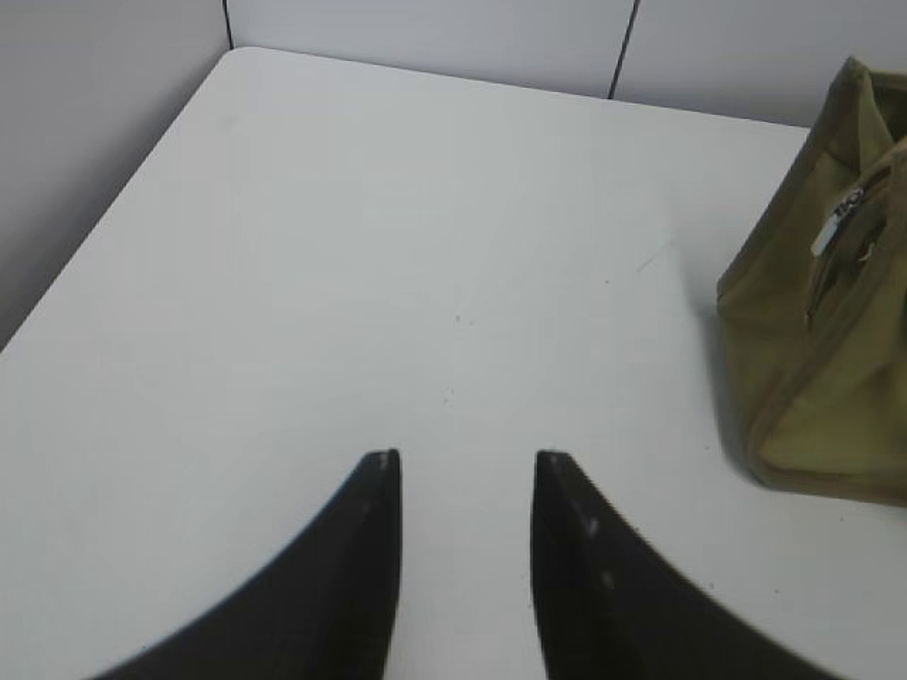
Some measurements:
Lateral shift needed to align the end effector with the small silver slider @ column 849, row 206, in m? 0.190 m right
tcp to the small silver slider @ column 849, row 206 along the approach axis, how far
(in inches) Around 9.6 in
